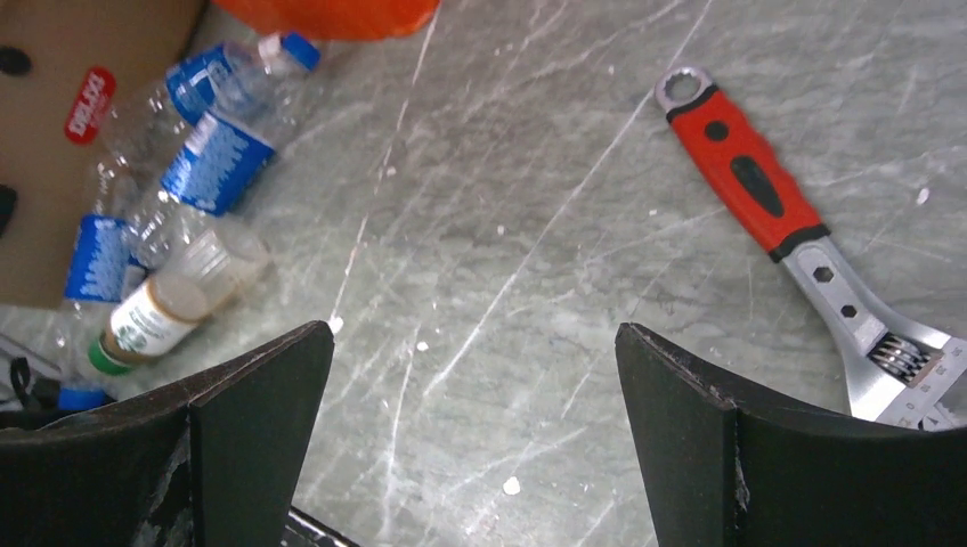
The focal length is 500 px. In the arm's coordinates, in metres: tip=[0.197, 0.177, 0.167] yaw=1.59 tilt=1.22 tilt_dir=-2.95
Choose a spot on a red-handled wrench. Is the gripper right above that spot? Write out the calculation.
Red-handled wrench: pixel (904, 359)
Spot straight below the gripper: (599, 378)
Error right in the picture ≈ 0.141 m
Error up in the picture ≈ 0.001 m
Picture right, in the arm's axes = (cos(yaw), sin(yaw)) = (cos(1.59), sin(1.59)) = (-0.019, 1.000)
Picture up, in the arm's axes = (-sin(yaw), cos(yaw)) = (-1.000, -0.019)
Move = error right · picture right + error up · picture up = 0.141 · (-0.019, 1.000) + 0.001 · (-1.000, -0.019) = (-0.004, 0.141) m
Target = tip + move = (0.197, 0.177) + (-0.004, 0.141) = (0.193, 0.318) m
Distance to move = √((-0.004)² + 0.141²) = 0.141 m
Lined up (within 0.02 m)? 0.141 ≥ 0.02, so no
